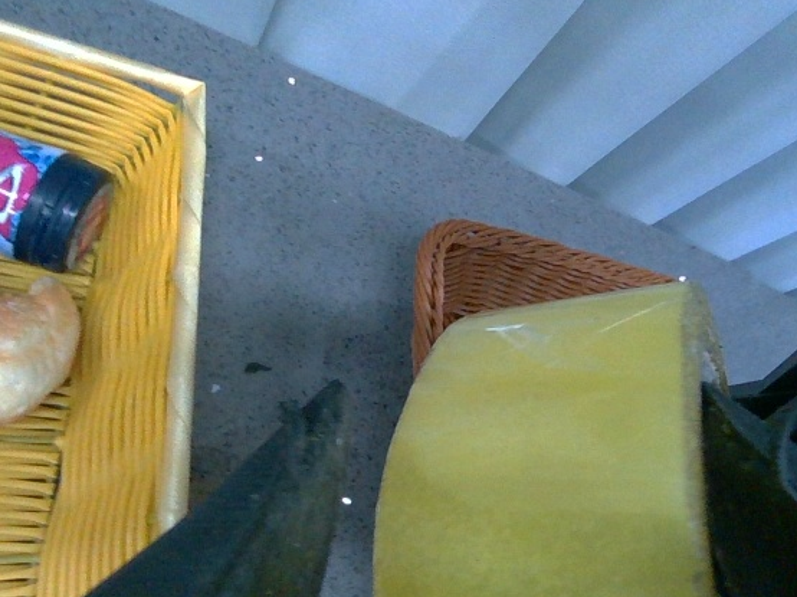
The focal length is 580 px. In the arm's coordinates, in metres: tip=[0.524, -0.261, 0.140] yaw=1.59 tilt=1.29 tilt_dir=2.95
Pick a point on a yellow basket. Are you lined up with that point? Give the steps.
Yellow basket: at (94, 466)
Where the gripper would land, going straight down: (517, 400)
Gap right in the picture ≈ -0.045 m
Gap up in the picture ≈ 0.039 m, ignoring height (the point only appears below the landing spot because of the viewpoint)
Picture right, in the arm's axes = (cos(yaw), sin(yaw)) = (cos(1.59), sin(1.59)) = (-0.019, 1.000)
Picture up, in the arm's axes = (-sin(yaw), cos(yaw)) = (-1.000, -0.019)
Move = gap right * picture right + gap up * picture up = -0.045 * (-0.019, 1.000) + 0.039 * (-1.000, -0.019) = (-0.038, -0.046) m
Goal = tip + move = (0.524, -0.261) + (-0.038, -0.046) = (0.486, -0.307) m
Length of the move = sqrt((-0.038)^2 + (-0.046)^2) = 0.060 m
Lined up (within 0.02 m)? 0.060 >= 0.02, so no
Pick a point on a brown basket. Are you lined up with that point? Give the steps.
Brown basket: at (475, 266)
Where the gripper would land, going straight down: (517, 400)
Gap right in the picture ≈ 0.113 m, ignoring height (the point only appears left of the landing spot because of the viewpoint)
Gap up in the picture ≈ 0.206 m
Picture right, in the arm's axes = (cos(yaw), sin(yaw)) = (cos(1.59), sin(1.59)) = (-0.019, 1.000)
Picture up, in the arm's axes = (-sin(yaw), cos(yaw)) = (-1.000, -0.019)
Move = gap right * picture right + gap up * picture up = 0.113 * (-0.019, 1.000) + 0.206 * (-1.000, -0.019) = (-0.208, 0.109) m
Goal = tip + move = (0.524, -0.261) + (-0.208, 0.109) = (0.316, -0.152) m
Length of the move = sqrt((-0.208)^2 + 0.109^2) = 0.235 m
Lined up (within 0.02 m)? 0.235 >= 0.02, so no
